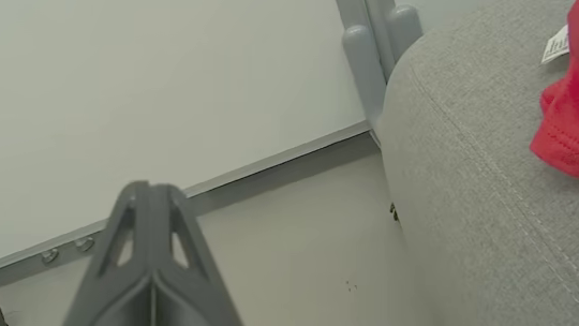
How far apart, point to point, are point x=565, y=53 and point x=201, y=148? (in millimeters) Tell me briefly. Just about 596 millimetres.
If you measured from the camera, how much farther would point x=201, y=148 be than point x=573, y=263? (in millimeters) Tell me briefly. Roughly 581 millimetres farther from the camera.
Find the difference in distance from the camera, point x=3, y=266 versus point x=97, y=93. (in millimeters) Tell me briefly. Roughly 151 millimetres farther from the camera.
